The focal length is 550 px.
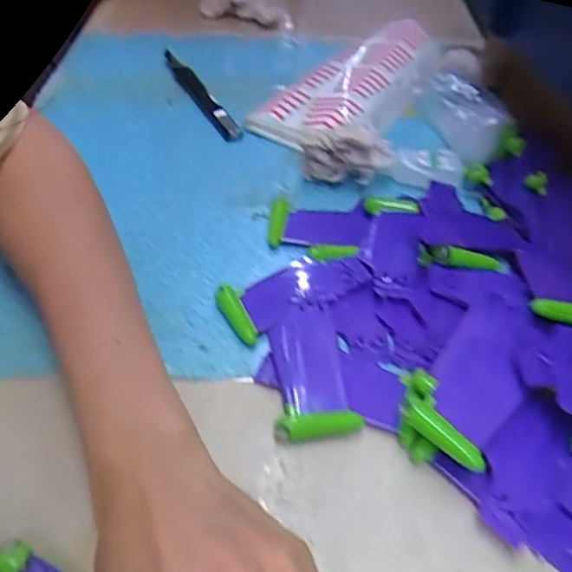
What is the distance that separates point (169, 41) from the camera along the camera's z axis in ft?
1.721

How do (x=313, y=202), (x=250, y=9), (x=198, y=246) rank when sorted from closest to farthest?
(x=198, y=246) < (x=313, y=202) < (x=250, y=9)

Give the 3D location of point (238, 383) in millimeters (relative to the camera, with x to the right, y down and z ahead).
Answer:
(-25, 52, 294)

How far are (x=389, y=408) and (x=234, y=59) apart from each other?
38.5cm

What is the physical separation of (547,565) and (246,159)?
33.1 centimetres

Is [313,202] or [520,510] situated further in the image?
[313,202]

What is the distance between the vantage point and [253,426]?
27.9cm

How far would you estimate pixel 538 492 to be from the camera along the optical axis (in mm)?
253

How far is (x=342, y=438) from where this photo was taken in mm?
274

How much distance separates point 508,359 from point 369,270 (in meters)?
0.096

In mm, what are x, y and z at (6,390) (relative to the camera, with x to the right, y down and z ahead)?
(-146, 54, 285)

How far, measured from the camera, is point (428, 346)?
30.7 cm

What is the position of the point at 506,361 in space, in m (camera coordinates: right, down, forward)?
(0.111, 0.038, 0.275)

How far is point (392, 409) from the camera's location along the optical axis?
0.925ft

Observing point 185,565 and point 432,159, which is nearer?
point 185,565

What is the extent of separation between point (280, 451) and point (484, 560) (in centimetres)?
10.3

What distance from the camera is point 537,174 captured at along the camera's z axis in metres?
0.367

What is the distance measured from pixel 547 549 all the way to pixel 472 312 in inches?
4.92

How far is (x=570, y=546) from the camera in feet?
0.798

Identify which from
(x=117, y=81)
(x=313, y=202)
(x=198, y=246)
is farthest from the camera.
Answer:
(x=117, y=81)

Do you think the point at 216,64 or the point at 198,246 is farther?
the point at 216,64

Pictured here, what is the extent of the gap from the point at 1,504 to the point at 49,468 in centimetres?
2.4

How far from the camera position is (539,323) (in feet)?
0.963
